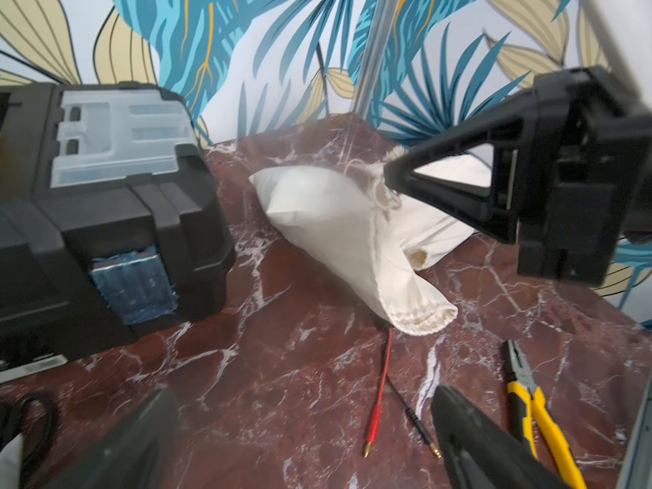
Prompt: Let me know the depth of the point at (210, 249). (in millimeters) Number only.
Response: 232

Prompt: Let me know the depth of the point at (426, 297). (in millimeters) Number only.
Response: 320

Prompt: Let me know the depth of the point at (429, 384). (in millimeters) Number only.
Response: 335

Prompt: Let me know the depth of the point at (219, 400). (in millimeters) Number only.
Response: 273

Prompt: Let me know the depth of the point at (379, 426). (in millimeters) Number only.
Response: 295

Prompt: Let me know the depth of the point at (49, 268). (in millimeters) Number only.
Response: 164

